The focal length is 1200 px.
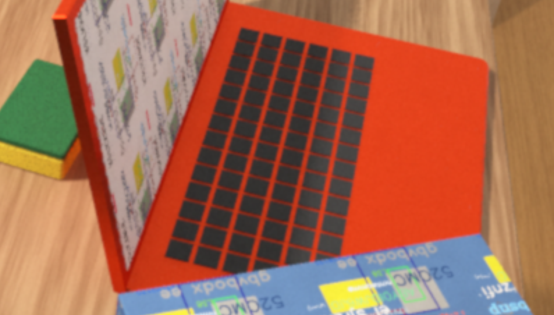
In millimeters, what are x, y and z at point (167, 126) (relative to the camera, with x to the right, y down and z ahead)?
(-75, -22, 826)

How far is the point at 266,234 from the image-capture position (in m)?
0.804

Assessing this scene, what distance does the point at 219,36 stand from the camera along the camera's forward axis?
0.960 metres

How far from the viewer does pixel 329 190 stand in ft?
2.776

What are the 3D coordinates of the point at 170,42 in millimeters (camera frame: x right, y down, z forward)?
(-73, -79, 822)

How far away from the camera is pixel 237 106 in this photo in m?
0.899

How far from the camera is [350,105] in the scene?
920mm

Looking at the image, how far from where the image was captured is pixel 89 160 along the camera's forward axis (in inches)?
26.90

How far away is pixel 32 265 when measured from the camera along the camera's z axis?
768 millimetres

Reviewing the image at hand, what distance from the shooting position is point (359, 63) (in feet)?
3.154

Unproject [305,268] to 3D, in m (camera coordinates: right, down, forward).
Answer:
(0.012, 0.046, 0.506)

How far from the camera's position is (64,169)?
82.3 centimetres
